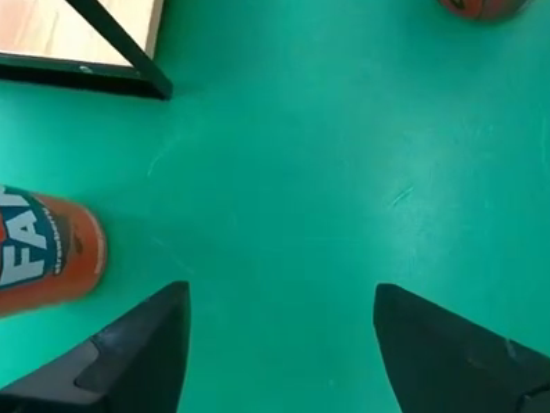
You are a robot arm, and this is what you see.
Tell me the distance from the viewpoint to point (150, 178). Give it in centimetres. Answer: 27.1 cm
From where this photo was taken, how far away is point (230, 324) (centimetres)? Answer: 25.9 cm
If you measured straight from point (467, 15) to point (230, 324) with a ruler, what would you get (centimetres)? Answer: 21.9 cm
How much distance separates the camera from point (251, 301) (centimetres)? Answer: 26.0 cm
